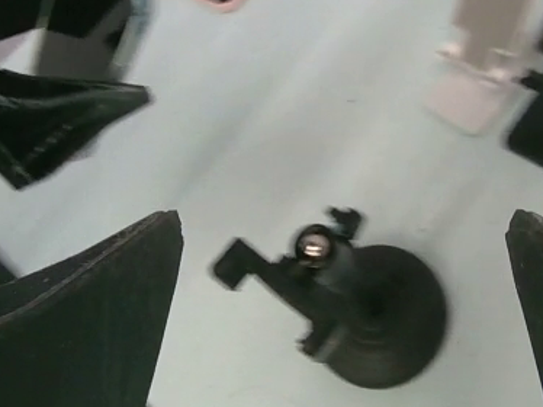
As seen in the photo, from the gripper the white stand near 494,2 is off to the right.
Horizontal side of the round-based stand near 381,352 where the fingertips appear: left
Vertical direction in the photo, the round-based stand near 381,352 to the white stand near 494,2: up.
